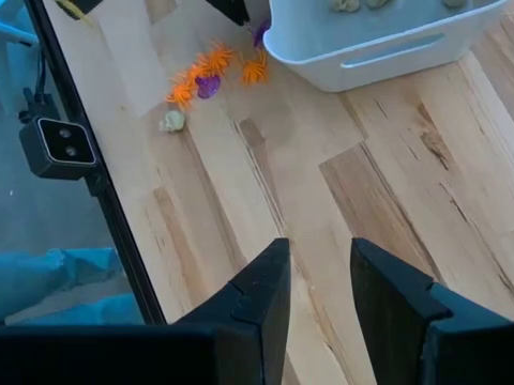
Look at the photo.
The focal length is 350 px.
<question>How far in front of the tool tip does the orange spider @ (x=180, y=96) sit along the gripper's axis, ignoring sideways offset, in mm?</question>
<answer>217 millimeters</answer>
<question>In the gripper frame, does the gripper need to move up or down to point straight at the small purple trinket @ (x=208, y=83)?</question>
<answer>up</answer>
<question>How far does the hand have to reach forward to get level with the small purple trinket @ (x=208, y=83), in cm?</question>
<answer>21.5 centimeters</answer>
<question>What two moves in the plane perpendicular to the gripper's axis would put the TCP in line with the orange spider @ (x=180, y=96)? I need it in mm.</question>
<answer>left 108 millimeters, up 28 millimeters</answer>
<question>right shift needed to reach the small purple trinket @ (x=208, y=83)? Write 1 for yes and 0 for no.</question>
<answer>0</answer>
